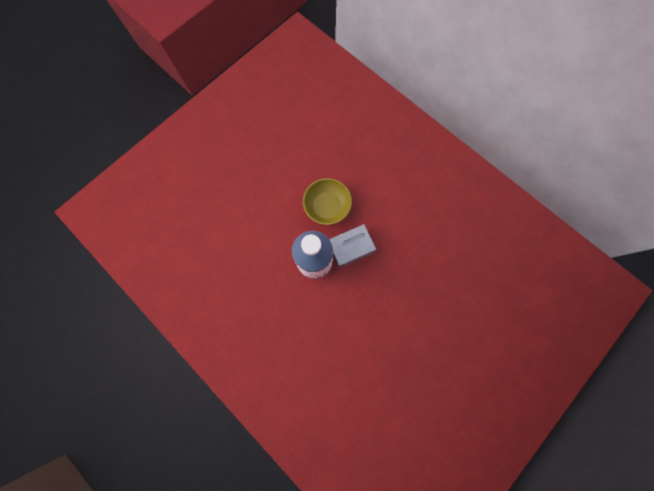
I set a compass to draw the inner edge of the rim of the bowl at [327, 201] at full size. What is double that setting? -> 3.7 inches
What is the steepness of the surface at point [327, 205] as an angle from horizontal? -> 0 degrees
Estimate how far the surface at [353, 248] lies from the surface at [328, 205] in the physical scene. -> 4.5 inches
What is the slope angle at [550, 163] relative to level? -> 90 degrees
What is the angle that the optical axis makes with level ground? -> 77 degrees
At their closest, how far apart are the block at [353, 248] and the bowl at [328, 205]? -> 1.0 inches
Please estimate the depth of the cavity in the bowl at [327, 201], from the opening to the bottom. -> 0.9 inches
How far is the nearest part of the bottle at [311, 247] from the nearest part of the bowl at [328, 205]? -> 1.5 inches
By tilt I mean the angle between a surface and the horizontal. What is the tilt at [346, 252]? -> 0 degrees
